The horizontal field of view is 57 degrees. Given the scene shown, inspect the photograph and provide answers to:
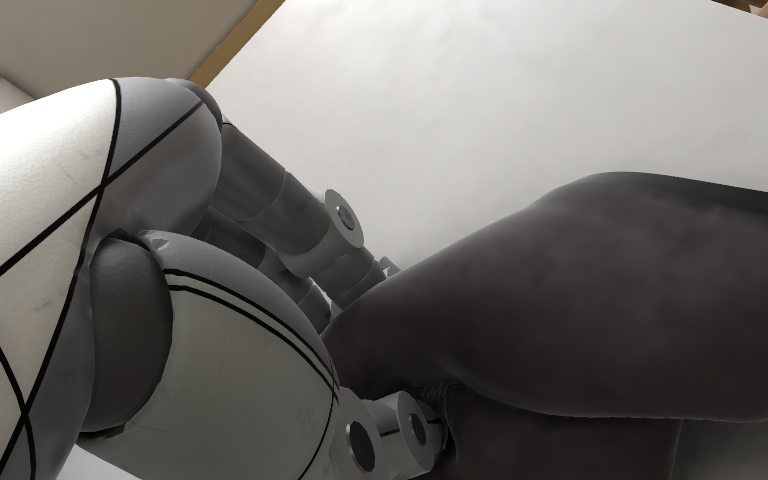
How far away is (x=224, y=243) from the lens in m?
0.170

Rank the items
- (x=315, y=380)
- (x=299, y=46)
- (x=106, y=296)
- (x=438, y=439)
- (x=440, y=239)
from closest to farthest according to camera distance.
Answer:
(x=106, y=296) → (x=315, y=380) → (x=438, y=439) → (x=440, y=239) → (x=299, y=46)

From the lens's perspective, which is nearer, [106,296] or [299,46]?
[106,296]

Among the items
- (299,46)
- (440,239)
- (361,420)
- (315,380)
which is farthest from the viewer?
(299,46)

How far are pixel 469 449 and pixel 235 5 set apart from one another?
6.343 feet

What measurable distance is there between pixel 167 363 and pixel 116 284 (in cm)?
1.1

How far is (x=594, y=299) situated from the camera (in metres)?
0.141

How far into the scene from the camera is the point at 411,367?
0.166 meters

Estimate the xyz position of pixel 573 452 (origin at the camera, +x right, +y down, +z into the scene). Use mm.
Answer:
(39, 44, 146)

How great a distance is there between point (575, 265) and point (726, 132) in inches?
2.92

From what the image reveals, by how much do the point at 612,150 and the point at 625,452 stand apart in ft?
0.312

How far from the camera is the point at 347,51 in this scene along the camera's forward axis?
1.004ft

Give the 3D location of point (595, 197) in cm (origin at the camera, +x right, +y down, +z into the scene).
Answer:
(4.8, -1.0, 16.1)

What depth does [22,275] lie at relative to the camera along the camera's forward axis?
7.0 cm

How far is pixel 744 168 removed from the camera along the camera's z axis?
0.181m

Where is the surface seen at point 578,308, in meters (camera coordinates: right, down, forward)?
(0.039, 0.014, 0.142)

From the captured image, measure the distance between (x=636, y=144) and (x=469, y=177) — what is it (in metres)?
0.054

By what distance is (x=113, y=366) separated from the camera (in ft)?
0.263

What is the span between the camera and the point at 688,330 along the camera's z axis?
0.431 feet

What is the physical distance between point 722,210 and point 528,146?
3.48 inches

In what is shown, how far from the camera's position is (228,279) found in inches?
3.61

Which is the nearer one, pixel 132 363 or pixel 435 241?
pixel 132 363

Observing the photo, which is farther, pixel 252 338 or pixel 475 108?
pixel 475 108
